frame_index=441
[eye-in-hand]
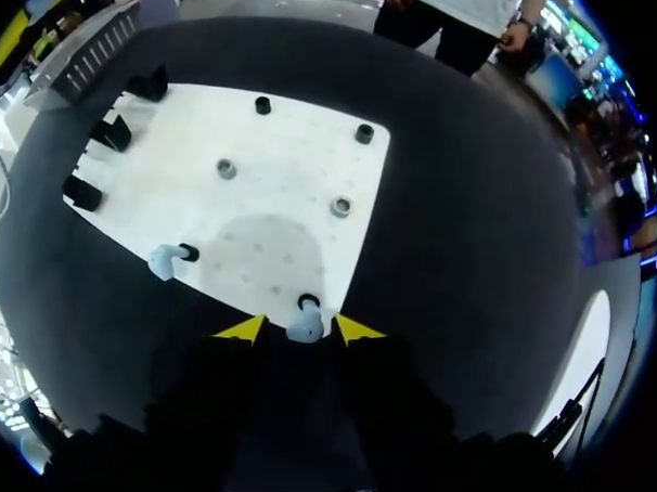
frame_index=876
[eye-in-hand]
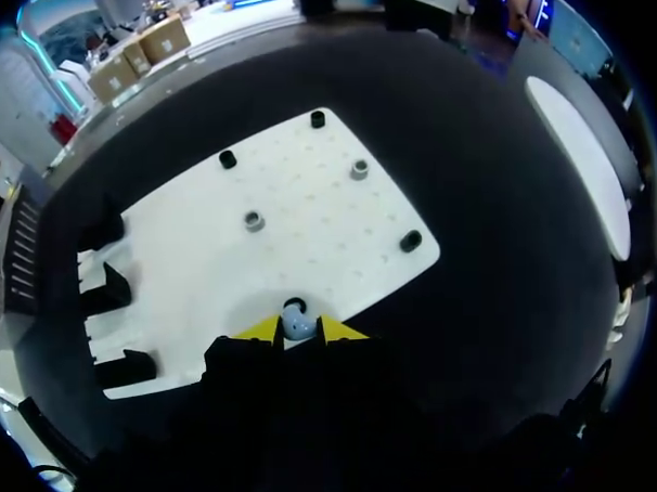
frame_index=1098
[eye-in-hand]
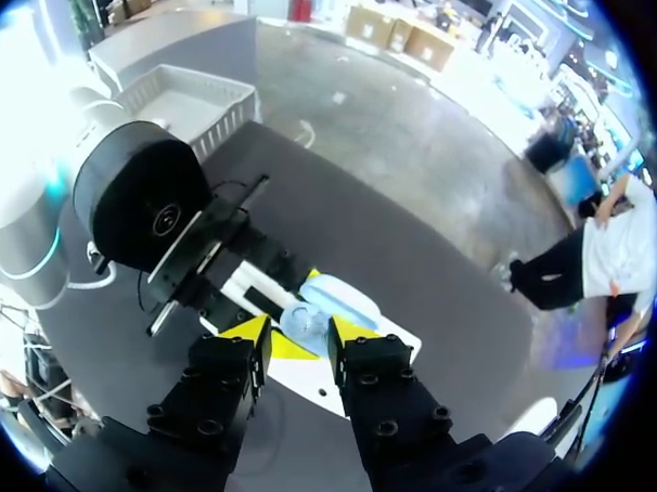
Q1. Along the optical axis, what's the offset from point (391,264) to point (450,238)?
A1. 91.1cm.

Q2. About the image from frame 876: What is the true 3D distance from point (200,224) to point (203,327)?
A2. Just about 7.2cm.

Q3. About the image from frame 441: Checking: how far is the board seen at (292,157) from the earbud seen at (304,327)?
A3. ~10.9cm

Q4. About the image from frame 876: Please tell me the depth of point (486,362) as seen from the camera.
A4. Looks like 12.1cm.

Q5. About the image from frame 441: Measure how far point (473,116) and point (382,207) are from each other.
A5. The distance is about 17.8cm.

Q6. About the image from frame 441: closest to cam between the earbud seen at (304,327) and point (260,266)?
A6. The earbud seen at (304,327), by the look of it.

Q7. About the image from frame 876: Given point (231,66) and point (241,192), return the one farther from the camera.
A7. Point (231,66) is more distant.

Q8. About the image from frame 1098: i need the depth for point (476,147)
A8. About 164.1cm from the camera.

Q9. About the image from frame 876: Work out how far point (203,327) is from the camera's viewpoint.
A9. Close to 12.3cm.

